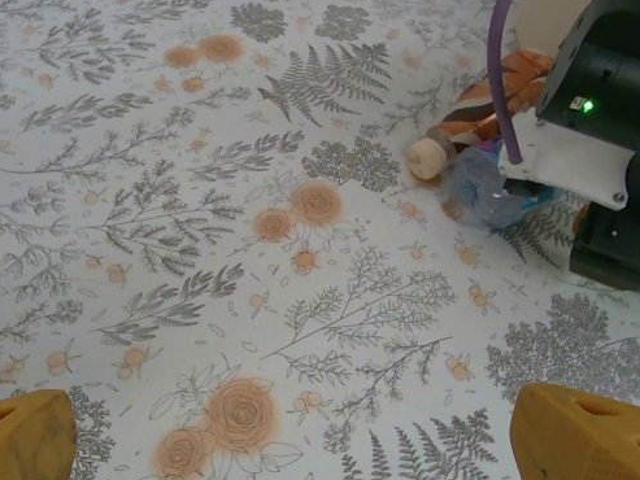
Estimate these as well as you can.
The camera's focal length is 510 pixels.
<question>Which is the far one, pixel [321, 84] or pixel [419, 405]?
[1] pixel [321, 84]
[2] pixel [419, 405]</question>
<answer>1</answer>
<question>Which is the far one, pixel [9, 376] or pixel [126, 162]?
[1] pixel [9, 376]
[2] pixel [126, 162]</question>
<answer>2</answer>
<question>Which is the far one, pixel [368, 120] or pixel [253, 192]?
[1] pixel [253, 192]
[2] pixel [368, 120]</question>
<answer>2</answer>
<question>In the actual world, pixel [419, 405] is how far from pixel [321, 84]?
[1] 11.8 in
[2] 24.8 in</question>
<answer>1</answer>
<question>please estimate depth for pixel [168, 327]
[1] 19.1 in
[2] 13.4 in
[3] 27.2 in</question>
<answer>2</answer>
<question>Work out how far pixel [368, 120] is from pixel [253, 192].
[1] 5.4 in
[2] 2.7 in
[3] 10.9 in
[4] 22.0 in</question>
<answer>1</answer>
<question>Based on this photo, what's the distance between pixel [126, 162] and pixel [168, 327]?
[1] 5.7 in
[2] 2.6 in</question>
<answer>1</answer>
